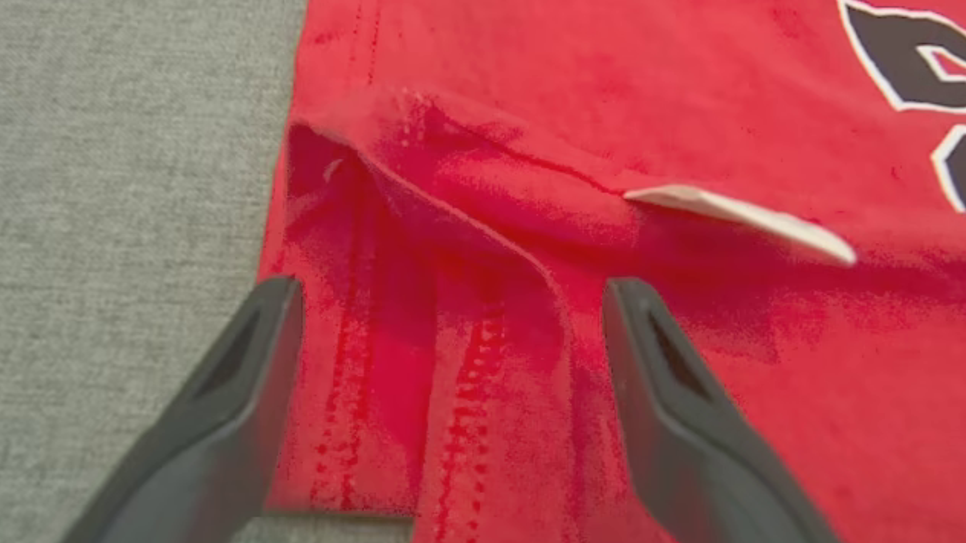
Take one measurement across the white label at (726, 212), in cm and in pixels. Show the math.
True size ≈ 3.8 cm
Edges: (646, 188), (853, 250)
Apparent size = sqrt((853 - 646)^2 + (250 - 188)^2) = 216 px
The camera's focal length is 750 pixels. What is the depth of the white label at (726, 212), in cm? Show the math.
Depth = focal length * true size / apparent size = 750 * 3.8 / 216 = 13.2 cm
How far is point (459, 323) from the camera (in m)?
0.12
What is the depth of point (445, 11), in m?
0.18
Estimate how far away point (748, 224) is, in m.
0.13
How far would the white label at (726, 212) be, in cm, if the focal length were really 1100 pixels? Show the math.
Depth = focal length * true size / apparent size = 1100 * 3.8 / 216 = 19.4 cm
